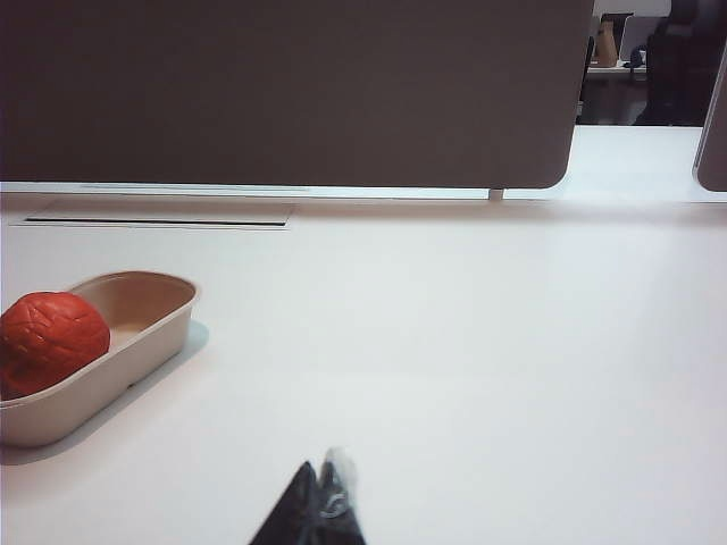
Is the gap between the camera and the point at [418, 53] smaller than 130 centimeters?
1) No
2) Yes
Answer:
2
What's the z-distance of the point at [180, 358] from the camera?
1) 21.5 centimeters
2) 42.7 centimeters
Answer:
2
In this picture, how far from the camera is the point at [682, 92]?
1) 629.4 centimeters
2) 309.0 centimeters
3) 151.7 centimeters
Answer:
2
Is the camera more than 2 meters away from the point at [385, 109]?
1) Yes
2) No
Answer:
2
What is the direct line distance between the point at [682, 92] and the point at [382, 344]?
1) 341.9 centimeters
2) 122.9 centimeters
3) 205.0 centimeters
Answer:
1
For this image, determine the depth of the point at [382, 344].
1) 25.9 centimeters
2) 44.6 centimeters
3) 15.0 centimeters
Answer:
2
